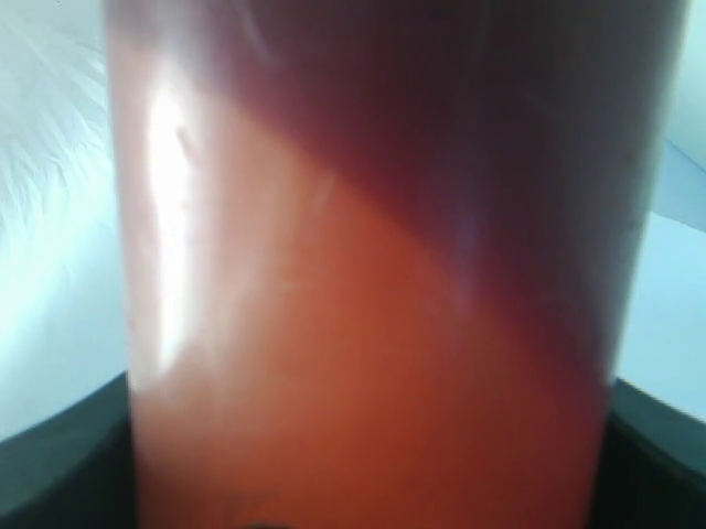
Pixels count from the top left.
**Estimate the distance between the camera and the bottle seen at (375, 287).**
approximately 6.4cm

**Estimate the distance between the camera and point (375, 237).**
approximately 6.2cm

**Estimate the distance between the camera and point (129, 487).**
approximately 8.2cm

**Estimate the distance between the camera and point (330, 414).**
approximately 6.7cm

**Estimate the distance between the camera and point (234, 139).**
approximately 6.1cm

**Estimate the distance between the camera and point (617, 474).**
approximately 8.0cm

